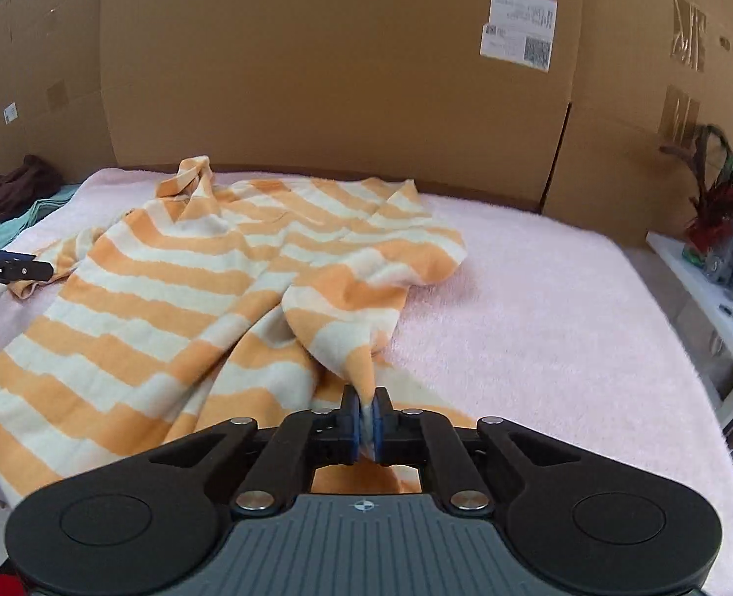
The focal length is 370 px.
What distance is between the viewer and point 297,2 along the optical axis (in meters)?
0.307

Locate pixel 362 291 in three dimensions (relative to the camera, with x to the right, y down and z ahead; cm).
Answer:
(-0.3, -0.4, 21.7)

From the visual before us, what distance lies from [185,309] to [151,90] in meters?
0.392

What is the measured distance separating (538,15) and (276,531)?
1.479 ft

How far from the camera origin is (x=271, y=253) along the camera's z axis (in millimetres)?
285

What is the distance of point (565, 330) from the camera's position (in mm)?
235

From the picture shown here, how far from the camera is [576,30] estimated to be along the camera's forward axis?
270 millimetres

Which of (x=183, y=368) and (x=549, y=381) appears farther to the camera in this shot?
(x=549, y=381)

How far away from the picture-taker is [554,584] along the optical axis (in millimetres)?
34

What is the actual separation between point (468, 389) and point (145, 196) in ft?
1.521

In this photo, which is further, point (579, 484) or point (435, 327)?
point (435, 327)

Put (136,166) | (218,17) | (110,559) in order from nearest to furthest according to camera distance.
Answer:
(110,559) → (218,17) → (136,166)

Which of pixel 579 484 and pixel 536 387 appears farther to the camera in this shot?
pixel 536 387

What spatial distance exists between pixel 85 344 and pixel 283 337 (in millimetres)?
131

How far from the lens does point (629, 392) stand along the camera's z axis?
0.186 m

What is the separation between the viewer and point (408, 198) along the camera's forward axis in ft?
1.228

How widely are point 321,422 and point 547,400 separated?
14.6cm

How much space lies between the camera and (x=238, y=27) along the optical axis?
0.331 m

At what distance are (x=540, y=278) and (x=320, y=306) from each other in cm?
20.4

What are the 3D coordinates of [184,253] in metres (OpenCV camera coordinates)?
(-0.153, -0.037, 0.281)

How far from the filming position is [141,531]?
41 millimetres

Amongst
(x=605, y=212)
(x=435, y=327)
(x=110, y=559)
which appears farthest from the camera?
(x=605, y=212)

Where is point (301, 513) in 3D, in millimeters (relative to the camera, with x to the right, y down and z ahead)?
(-11, 36, 53)
